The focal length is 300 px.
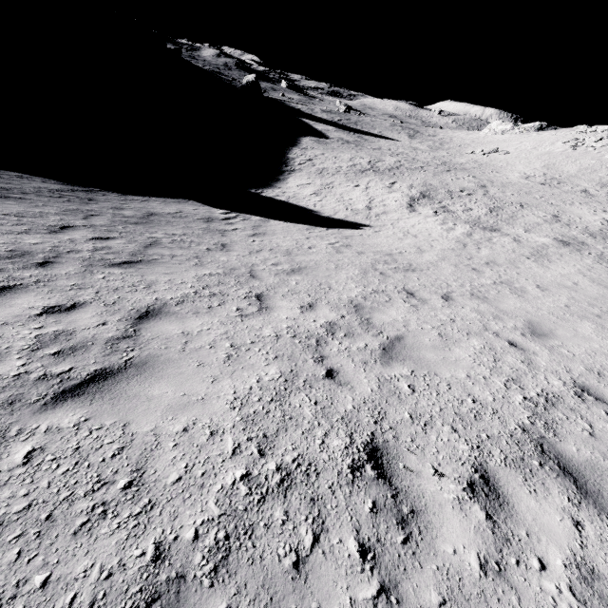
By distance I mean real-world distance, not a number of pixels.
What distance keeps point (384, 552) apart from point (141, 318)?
14.1ft

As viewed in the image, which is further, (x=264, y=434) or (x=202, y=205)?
(x=202, y=205)

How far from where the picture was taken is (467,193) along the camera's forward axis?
78.5 feet

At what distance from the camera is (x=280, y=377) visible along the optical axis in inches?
157

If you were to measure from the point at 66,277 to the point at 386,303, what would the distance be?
649 cm

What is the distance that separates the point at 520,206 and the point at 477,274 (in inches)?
589

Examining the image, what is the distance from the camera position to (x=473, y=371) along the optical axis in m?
4.88

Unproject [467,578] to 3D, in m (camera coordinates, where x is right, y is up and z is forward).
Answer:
(1.20, -2.01, 2.23)

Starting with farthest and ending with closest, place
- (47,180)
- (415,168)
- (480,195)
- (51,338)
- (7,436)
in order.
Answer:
(415,168) > (480,195) > (47,180) > (51,338) > (7,436)

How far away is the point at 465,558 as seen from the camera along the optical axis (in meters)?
2.35

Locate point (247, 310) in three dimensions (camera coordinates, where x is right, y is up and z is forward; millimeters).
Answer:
(-1075, -117, 5781)

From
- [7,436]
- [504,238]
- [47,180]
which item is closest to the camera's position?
[7,436]

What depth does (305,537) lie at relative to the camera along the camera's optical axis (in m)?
2.27

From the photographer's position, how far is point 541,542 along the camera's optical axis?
2564mm

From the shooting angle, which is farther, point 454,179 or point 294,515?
point 454,179

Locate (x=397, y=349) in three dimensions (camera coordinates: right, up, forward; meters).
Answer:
(1.61, -0.78, 5.25)

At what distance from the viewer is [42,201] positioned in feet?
31.6

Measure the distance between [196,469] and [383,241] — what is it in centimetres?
1281

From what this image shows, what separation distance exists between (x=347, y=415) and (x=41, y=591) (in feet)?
8.97

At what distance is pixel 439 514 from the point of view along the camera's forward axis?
8.68 ft

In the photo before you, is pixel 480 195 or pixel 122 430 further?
pixel 480 195

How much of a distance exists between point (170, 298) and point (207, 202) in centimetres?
1206

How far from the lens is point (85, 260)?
640 cm
